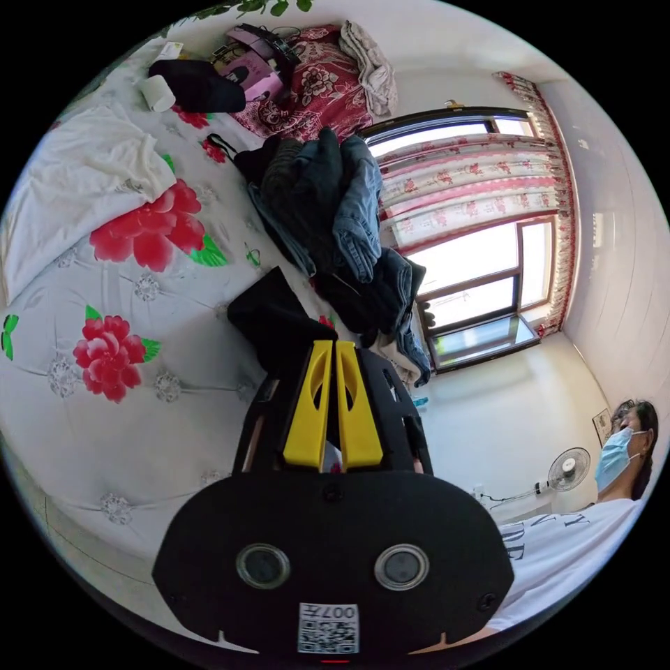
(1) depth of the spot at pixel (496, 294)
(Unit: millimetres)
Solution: The spot at pixel (496, 294) sits about 2284 millimetres away.
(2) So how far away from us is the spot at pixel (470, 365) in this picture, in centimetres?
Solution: Around 252.6 centimetres.
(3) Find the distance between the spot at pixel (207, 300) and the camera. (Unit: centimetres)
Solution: Somewhere near 27.4 centimetres.
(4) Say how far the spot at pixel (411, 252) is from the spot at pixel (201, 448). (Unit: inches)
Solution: Around 84.9 inches, point to point.
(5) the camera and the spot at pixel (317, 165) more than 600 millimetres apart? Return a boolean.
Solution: false
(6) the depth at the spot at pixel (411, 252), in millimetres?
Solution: Looks like 1827 millimetres.
